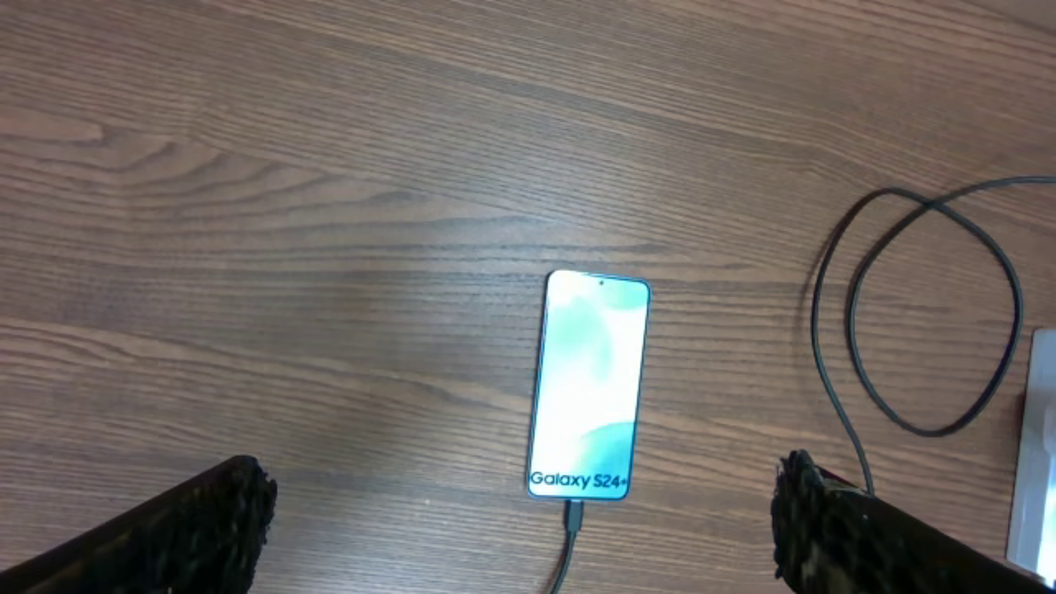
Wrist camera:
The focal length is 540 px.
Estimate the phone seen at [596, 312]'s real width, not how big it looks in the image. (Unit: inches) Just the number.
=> 3.0
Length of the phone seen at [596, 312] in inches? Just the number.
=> 6.2
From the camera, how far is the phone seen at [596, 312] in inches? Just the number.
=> 14.8
